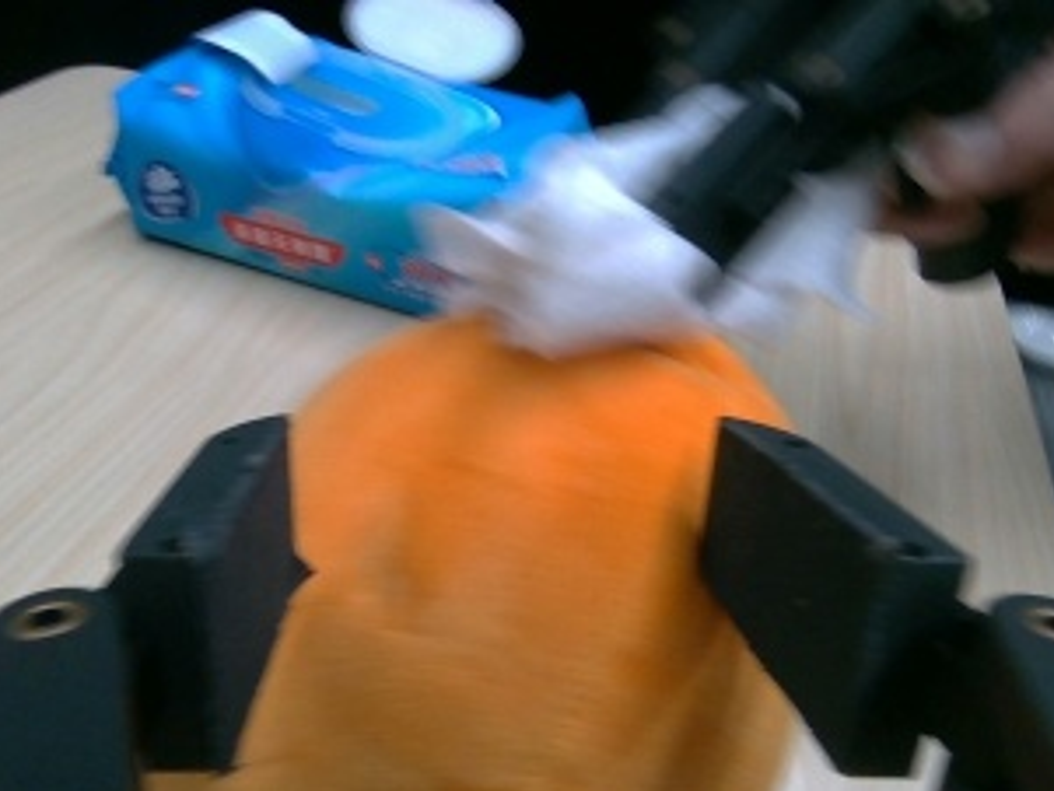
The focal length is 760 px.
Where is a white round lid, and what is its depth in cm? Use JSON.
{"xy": [453, 40], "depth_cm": 38.4}
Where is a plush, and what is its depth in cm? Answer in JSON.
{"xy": [519, 691], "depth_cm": 10.0}
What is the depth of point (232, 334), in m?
0.314
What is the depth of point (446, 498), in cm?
11.9
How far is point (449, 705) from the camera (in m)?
0.089
